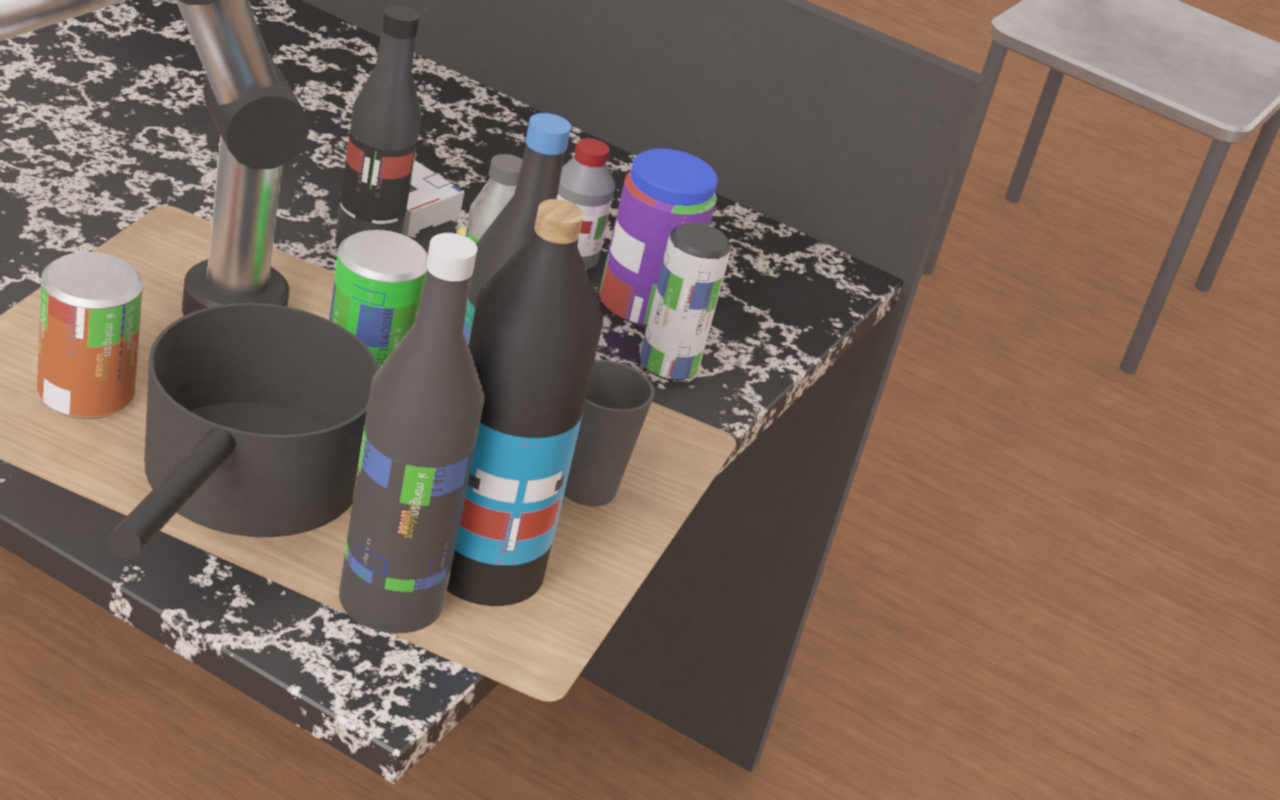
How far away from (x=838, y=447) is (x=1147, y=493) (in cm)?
106.7

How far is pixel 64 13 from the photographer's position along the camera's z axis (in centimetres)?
145.9

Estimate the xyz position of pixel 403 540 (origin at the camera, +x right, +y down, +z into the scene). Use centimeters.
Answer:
(-16.2, 9.6, 138.4)

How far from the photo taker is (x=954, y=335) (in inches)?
129.45

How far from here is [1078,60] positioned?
3.129m

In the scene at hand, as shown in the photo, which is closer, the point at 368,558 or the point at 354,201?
the point at 368,558

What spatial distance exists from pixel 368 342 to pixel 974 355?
178.0cm

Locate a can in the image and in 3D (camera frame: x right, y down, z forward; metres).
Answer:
(378, 288), at (-0.208, -0.089, 1.610)

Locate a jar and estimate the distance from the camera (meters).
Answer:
(648,226), 1.766 meters

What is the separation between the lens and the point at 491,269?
149.5 centimetres

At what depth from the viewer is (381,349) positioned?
5.395 feet

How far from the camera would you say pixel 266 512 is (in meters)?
1.475

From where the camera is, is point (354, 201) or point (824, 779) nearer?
point (354, 201)

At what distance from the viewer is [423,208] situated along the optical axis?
1866 millimetres

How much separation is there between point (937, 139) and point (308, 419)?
2.217ft

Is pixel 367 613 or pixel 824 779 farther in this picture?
pixel 824 779

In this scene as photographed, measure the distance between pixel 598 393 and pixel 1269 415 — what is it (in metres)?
1.990

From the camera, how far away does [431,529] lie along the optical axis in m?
1.385

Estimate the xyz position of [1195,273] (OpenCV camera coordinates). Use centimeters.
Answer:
(99.8, -22.7, 363.7)
